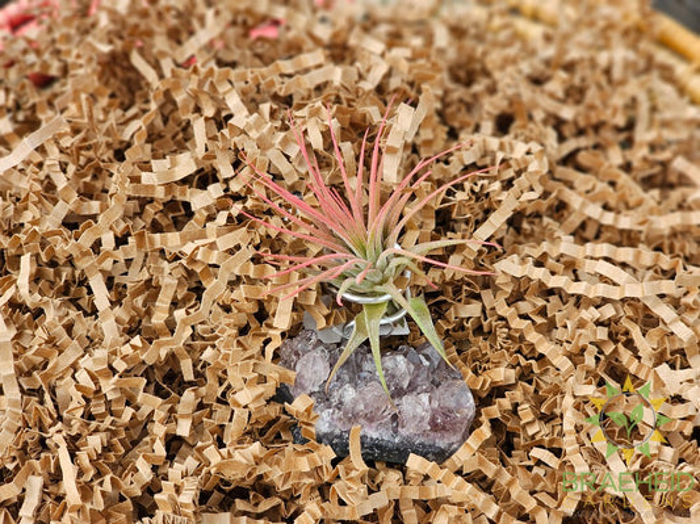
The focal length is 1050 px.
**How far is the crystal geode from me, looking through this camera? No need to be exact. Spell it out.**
Thirty-one centimetres.

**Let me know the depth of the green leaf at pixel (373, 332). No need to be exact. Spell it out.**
Thirty-one centimetres.

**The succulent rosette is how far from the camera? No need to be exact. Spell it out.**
Thirty-one centimetres.

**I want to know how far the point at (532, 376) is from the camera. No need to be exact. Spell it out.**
Thirty-three centimetres.

